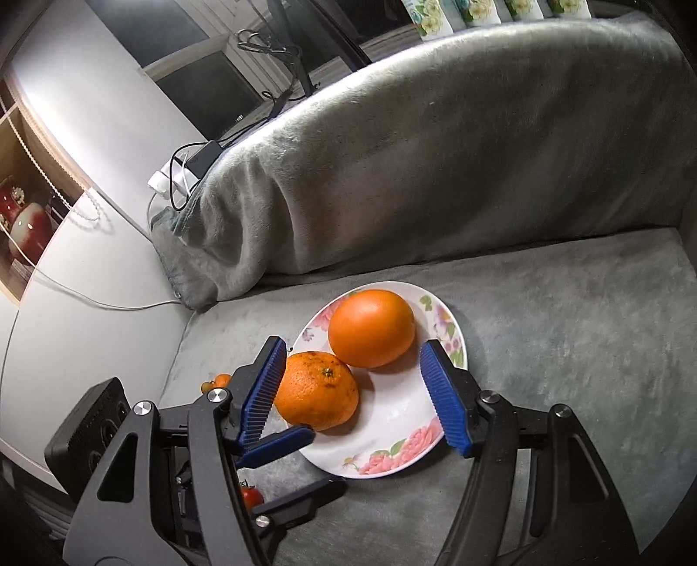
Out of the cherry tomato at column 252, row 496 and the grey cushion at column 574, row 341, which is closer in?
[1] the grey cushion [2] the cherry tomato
[1]
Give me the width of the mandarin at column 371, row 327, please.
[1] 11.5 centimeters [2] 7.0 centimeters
[2]
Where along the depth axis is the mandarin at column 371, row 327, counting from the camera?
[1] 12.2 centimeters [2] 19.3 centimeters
[2]
